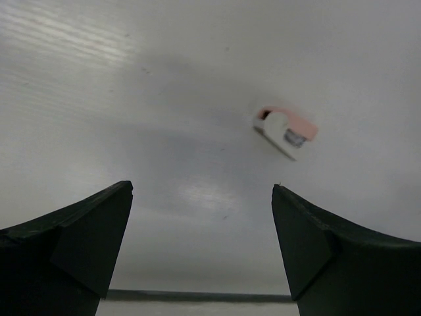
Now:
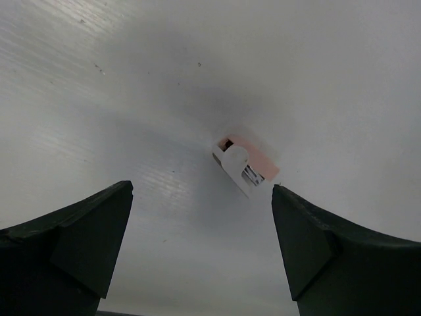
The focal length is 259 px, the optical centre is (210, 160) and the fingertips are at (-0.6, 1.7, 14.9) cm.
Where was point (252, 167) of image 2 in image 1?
[292, 130]
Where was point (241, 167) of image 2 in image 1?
[283, 131]
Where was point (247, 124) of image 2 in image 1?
[280, 93]
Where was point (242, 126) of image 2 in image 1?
[275, 96]
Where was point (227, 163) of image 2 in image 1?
[270, 130]
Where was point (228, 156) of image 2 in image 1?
[269, 123]
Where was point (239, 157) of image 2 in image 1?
[280, 122]
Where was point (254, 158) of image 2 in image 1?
[293, 121]
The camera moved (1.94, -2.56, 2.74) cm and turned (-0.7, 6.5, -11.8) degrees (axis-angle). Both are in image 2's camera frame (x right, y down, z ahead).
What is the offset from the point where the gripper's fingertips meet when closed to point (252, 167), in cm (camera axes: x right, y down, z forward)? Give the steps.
In image 1: (292, 130)
Lens distortion: small
With the camera's turn undone = (292, 130) rotated by (0.7, -6.5, 11.8) degrees = (265, 142)
Parallax in y = 142 - 167 = -25 px
Pixels from centre = 142 - 160 = -18 px
Depth = (focal length * move down - pixels from centre * move ahead) / parallax = (259 * (-2.56) - (-18) * 2.74) / (-25) = (-663.04 - (-49.32)) / (-25) = -613.72 / (-25) = 24.5 cm
Right of the camera = (x - centre x) * depth / focal length = (252 - 210) * 24.5 / 259 = 4.0 cm
Down from the camera = (y - centre y) * depth / focal length = (167 - 160) * 24.5 / 259 = 0.7 cm
From the fingertips = (right, down, depth) - fingertips = (4.0, 0.7, 24.5) - (-0.6, 1.7, 14.9) = (4.6, -1.0, 9.6) cm
Between the fingers? no
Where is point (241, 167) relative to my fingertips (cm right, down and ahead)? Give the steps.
In image 1: (283, 131)
Lens distortion: small
With the camera's turn undone = (283, 131) rotated by (0.7, -6.5, 11.8) degrees = (257, 141)
Parallax in y = 141 - 167 = -26 px
Pixels from centre = 141 - 160 = -19 px
Depth = (focal length * move down - pixels from centre * move ahead) / parallax = (259 * (-2.56) - (-19) * 2.74) / (-26) = (-663.04 - (-52.06)) / (-26) = -610.98 / (-26) = 23.5 cm
Right of the camera = (x - centre x) * depth / focal length = (241 - 210) * 23.5 / 259 = 2.8 cm
Down from the camera = (y - centre y) * depth / focal length = (167 - 160) * 23.5 / 259 = 0.6 cm
From the fingertips = (right, down, depth) - fingertips = (2.8, 0.6, 23.5) - (-0.6, 1.7, 14.9) = (3.4, -1.1, 8.6) cm
Between the fingers? no
